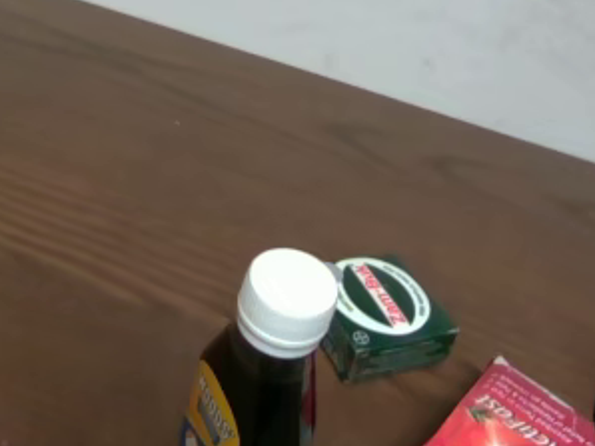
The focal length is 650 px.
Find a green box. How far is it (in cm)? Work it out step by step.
Pixel: (392, 335)
Edge pixels: (374, 259), (397, 371)
Size in pixels = sqrt((397 - 374)**2 + (371 - 259)**2) = 114 px
Actual size ~ 6.0 cm
Depth = focal length * actual size / size in pixels = 650 * 6.0 / 114 = 34.2 cm
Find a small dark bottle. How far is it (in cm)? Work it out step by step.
Pixel: (250, 409)
Edge pixels: (198, 373), (315, 393)
Size in pixels = sqrt((315 - 198)**2 + (393 - 373)**2) = 119 px
Actual size ~ 4.1 cm
Depth = focal length * actual size / size in pixels = 650 * 4.1 / 119 = 22.4 cm
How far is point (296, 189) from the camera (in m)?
0.45
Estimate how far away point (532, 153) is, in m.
0.59
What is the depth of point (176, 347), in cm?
31.2
